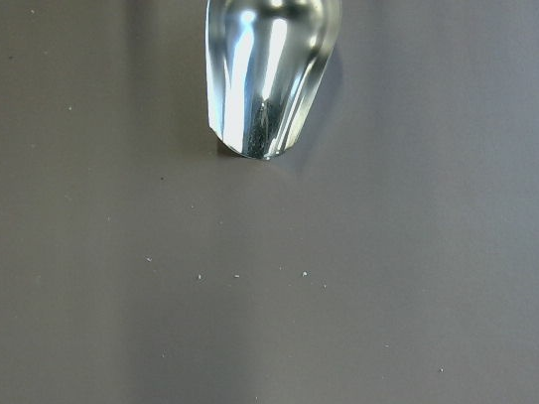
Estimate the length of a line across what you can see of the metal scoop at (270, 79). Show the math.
Actual span ≈ 8.3 cm
Edge pixels: (206, 79), (322, 79)
Apparent span = 322 − 206 = 116 px
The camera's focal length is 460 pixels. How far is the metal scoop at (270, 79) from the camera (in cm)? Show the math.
Depth = focal length × actual span / apparent span = 460 × 8.3 / 116 = 32.9 cm
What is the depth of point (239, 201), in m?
0.354
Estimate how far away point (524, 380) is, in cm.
32.7
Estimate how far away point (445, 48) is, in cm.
35.2
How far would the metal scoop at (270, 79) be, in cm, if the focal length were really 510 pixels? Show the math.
Depth = focal length × actual span / apparent span = 510 × 8.3 / 116 = 36.5 cm
